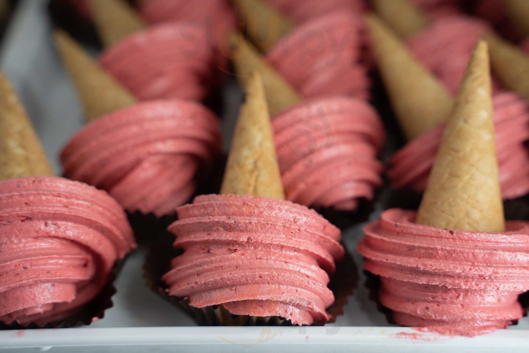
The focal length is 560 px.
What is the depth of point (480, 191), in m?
0.16
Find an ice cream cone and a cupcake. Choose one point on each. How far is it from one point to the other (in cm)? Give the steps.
Ice cream cone: pixel (466, 161), depth ~ 16.4 cm
Cupcake: pixel (253, 238), depth ~ 15.1 cm
Difference across the image ~ 6.6 cm
Depth difference = 16.4 - 15.1 = 1.3 cm
Straight-line distance = sqrt(difference across the image**2 + depth difference**2) = sqrt(6.6**2 + 1.3**2) = 6.7 cm
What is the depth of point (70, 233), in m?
0.16
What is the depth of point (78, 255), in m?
0.16
